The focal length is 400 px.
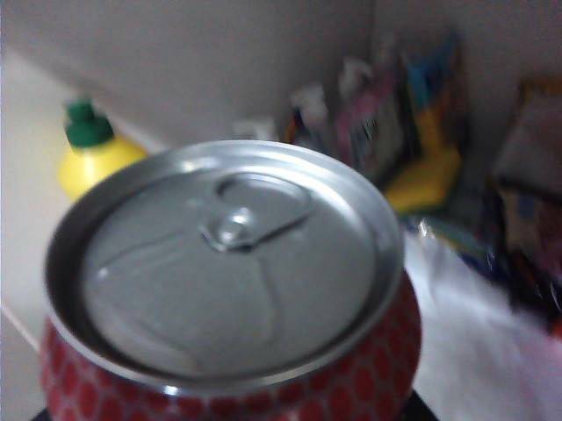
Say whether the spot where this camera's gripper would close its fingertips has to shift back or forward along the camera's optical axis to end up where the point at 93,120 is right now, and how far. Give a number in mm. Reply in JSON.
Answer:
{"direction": "forward", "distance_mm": 164}

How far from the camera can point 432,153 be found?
50.7cm

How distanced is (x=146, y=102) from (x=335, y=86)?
0.883 feet

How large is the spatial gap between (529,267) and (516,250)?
0.022 m

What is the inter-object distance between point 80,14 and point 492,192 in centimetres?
43.6

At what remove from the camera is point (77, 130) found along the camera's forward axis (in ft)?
0.828

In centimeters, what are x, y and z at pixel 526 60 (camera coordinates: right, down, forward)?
(29.1, -18.1, 48.5)

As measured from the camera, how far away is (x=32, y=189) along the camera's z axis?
271 mm

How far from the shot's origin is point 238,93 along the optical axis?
0.399m

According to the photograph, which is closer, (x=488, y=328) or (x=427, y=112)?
(x=488, y=328)

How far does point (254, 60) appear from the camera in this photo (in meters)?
0.401

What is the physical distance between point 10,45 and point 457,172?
0.431 m

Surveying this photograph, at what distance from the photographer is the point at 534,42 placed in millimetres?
471

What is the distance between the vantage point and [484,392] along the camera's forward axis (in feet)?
1.023

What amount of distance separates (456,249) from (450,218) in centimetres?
3.7

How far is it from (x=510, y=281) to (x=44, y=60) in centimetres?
41.9

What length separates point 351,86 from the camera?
19.64 inches

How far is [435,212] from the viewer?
0.432 meters

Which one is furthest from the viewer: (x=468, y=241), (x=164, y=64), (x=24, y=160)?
(x=468, y=241)

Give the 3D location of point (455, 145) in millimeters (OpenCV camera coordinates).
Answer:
(225, -85, 532)

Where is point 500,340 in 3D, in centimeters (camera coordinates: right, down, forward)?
(18.5, 11.4, 34.6)

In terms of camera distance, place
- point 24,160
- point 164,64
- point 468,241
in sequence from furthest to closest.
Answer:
point 468,241 → point 164,64 → point 24,160

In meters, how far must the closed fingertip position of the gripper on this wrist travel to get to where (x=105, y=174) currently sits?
0.201

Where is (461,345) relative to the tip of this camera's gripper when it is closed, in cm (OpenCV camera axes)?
(16.1, 8.1, 25.2)

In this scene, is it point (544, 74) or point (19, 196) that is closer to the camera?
point (19, 196)

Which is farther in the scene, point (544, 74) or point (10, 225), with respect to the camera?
point (544, 74)

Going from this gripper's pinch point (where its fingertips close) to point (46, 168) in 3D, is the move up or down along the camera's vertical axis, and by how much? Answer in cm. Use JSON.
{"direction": "up", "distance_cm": 6.5}
